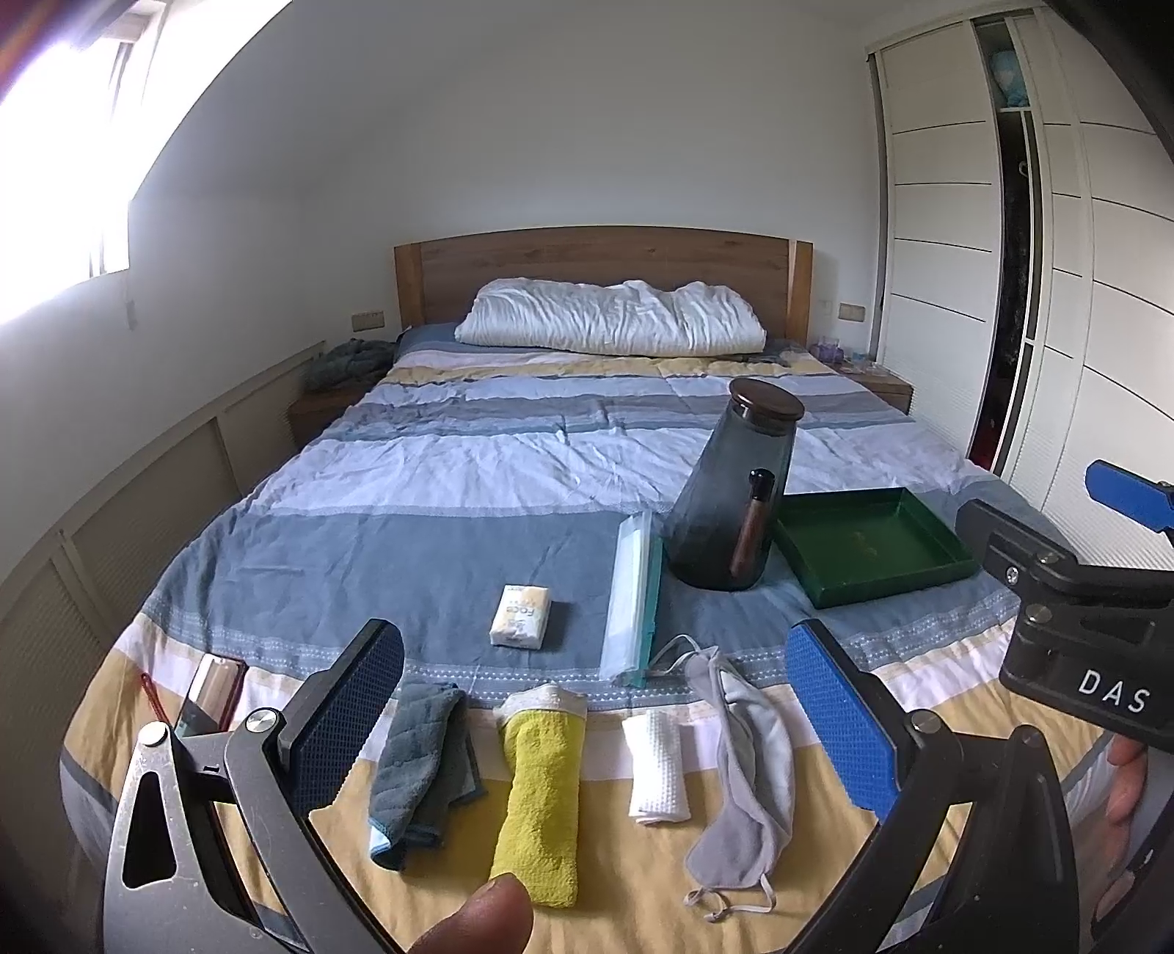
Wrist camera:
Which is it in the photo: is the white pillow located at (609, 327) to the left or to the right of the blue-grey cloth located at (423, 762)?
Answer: Right
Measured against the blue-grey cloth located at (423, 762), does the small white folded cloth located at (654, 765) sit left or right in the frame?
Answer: Right
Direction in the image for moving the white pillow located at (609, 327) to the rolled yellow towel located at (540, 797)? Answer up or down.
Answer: Down
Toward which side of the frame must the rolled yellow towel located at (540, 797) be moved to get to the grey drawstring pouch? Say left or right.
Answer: Right
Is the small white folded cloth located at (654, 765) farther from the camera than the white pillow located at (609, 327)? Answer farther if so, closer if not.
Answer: Closer
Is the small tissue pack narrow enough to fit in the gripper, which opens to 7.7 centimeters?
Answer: Yes
